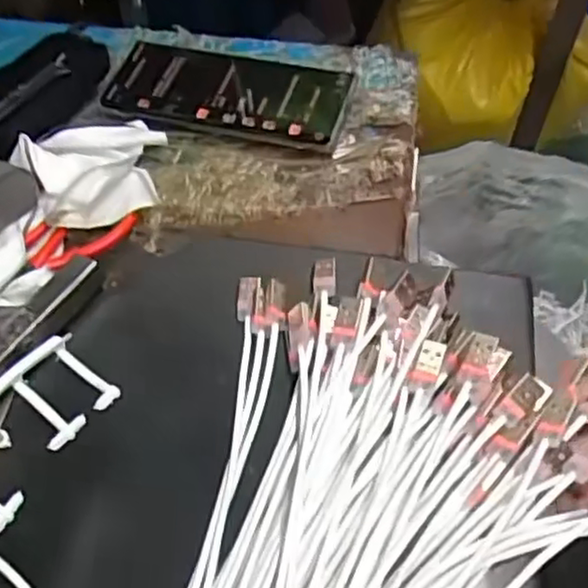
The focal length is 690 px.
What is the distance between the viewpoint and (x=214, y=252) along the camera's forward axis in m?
0.40

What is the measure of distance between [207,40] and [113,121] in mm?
106

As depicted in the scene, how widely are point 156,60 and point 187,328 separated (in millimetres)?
211

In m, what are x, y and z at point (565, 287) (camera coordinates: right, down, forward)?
(0.359, -0.008, 0.938)

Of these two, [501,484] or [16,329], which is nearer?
[501,484]

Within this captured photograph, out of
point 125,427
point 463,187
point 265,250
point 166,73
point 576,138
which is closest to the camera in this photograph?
point 125,427

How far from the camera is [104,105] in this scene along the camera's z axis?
454 mm

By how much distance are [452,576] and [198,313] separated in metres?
0.18

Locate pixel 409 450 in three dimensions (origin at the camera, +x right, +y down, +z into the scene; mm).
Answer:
(52, 71, 313)

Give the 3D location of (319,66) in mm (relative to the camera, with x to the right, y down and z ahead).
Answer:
(18, -160, 492)

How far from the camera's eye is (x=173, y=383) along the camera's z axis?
13.77 inches

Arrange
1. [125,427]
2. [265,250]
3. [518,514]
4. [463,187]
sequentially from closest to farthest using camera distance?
[518,514], [125,427], [265,250], [463,187]

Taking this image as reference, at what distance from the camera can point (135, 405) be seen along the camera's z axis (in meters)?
0.34

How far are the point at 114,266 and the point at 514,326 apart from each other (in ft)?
0.75

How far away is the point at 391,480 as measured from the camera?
0.31 meters

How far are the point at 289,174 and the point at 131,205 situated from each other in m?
0.10

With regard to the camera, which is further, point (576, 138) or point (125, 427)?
point (576, 138)

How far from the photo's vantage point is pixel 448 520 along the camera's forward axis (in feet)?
0.99

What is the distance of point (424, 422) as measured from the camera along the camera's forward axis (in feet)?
1.05

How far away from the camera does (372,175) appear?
430 mm

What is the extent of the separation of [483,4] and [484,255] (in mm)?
347

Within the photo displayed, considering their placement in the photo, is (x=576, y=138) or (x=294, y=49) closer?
(x=294, y=49)

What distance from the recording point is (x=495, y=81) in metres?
1.04
